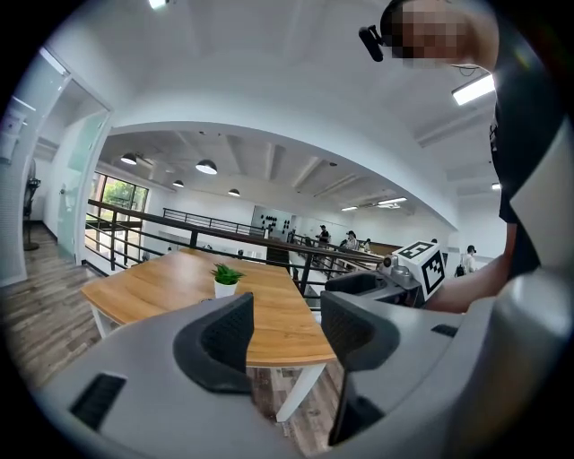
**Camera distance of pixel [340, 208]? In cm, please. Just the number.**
662.8

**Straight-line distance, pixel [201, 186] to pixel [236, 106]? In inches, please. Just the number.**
238.2

